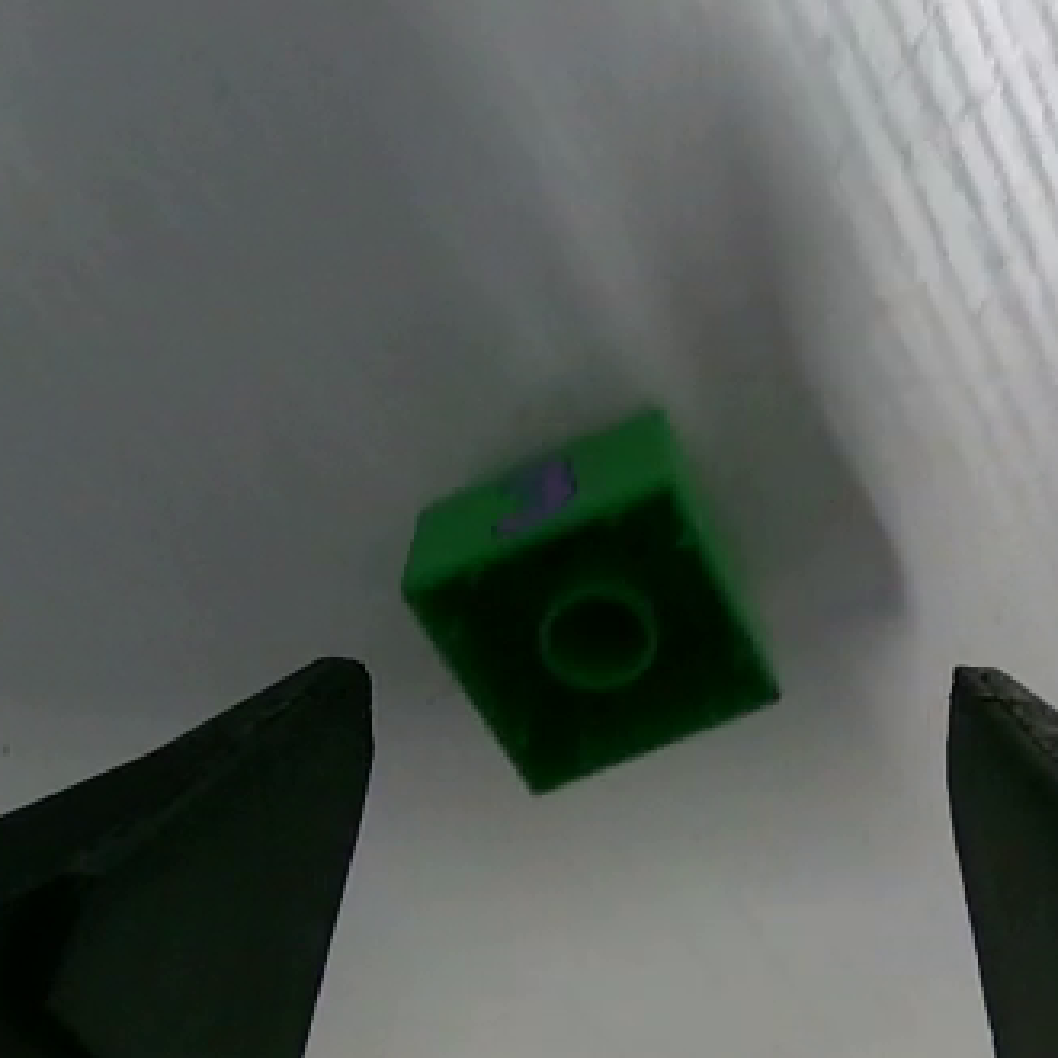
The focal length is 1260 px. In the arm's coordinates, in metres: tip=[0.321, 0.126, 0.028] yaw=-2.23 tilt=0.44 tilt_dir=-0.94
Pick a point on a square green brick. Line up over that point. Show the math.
Square green brick: pixel (569, 585)
Where the gripper would land: (652, 692)
Gap right in the picture ≈ -0.008 m
Gap up in the picture ≈ 0.017 m
Picture right, in the arm's axes = (cos(yaw), sin(yaw)) = (cos(-2.23), sin(-2.23)) = (-0.612, -0.790)
Picture up, in the arm's axes = (-sin(yaw), cos(yaw)) = (0.790, -0.612)
Move = gap right × picture right + gap up × picture up = -0.008 × (-0.612, -0.790) + 0.017 × (0.790, -0.612) = (0.018, -0.004) m
Target = tip + move = (0.321, 0.126) + (0.018, -0.004) = (0.339, 0.122) m
Distance to move = √(0.018² + (-0.004)²) = 0.018 m
Lined up to begin with (within 0.02 m)? 0.018 < 0.02, so yes
